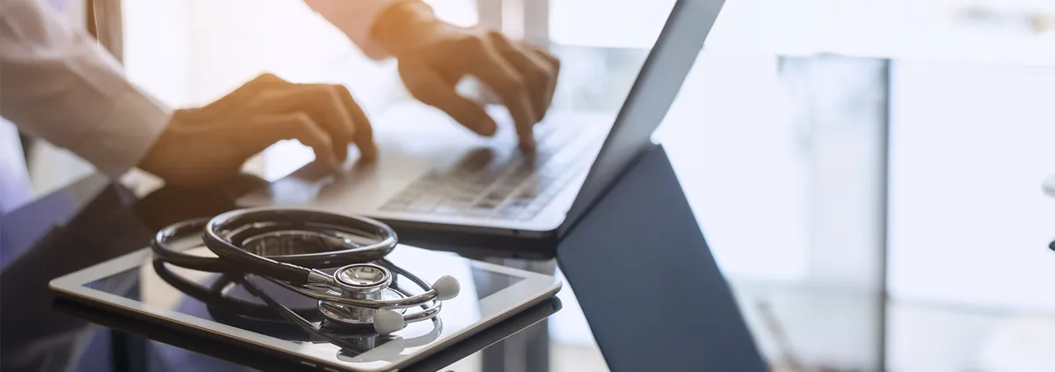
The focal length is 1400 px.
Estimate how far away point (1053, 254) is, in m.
0.869
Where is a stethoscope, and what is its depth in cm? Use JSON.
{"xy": [307, 258], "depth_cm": 76.6}
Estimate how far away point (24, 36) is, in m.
1.083
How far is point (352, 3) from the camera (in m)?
1.444
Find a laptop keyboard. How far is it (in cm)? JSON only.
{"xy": [503, 178], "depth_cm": 102.7}
